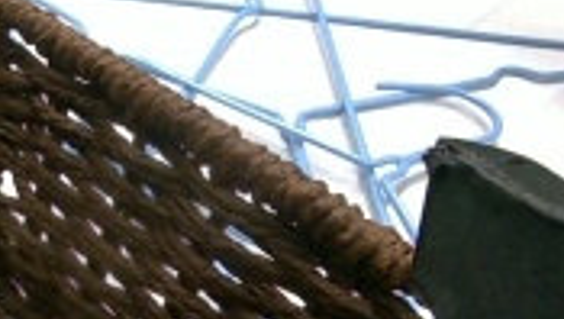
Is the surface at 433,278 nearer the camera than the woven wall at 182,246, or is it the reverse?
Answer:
The surface at 433,278.
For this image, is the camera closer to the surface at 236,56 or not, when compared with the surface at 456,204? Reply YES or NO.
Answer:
NO.
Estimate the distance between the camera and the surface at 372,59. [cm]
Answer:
About 42.4 cm.
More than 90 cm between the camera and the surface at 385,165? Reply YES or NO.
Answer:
NO.
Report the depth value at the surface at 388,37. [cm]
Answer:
About 44.7 cm.
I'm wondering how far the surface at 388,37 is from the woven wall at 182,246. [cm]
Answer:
About 30.9 cm.
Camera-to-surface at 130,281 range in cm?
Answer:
About 17.9 cm.
